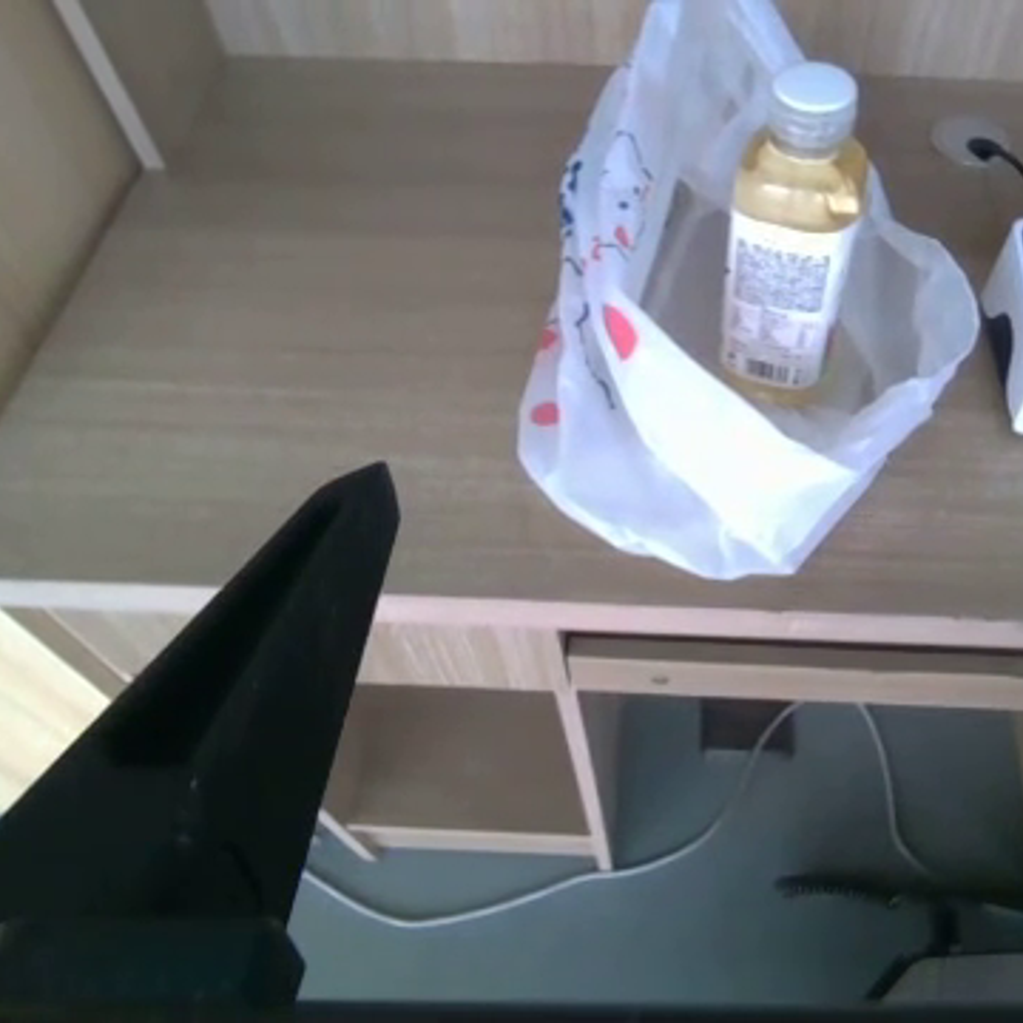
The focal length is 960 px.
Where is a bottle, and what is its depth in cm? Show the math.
Pixel: (802, 194)
Edge pixels: (732, 218), (851, 245)
Size in the image = sqrt((851 - 732)^2 + (245 - 218)^2) = 122 px
Real size ≈ 5.6 cm
Depth = focal length * real size / size in the image = 960 * 5.6 / 122 = 44.1 cm
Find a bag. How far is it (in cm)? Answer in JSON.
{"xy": [714, 481], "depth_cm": 43.0}
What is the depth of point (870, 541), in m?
0.483
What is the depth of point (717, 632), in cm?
47.1
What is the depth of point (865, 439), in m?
0.428
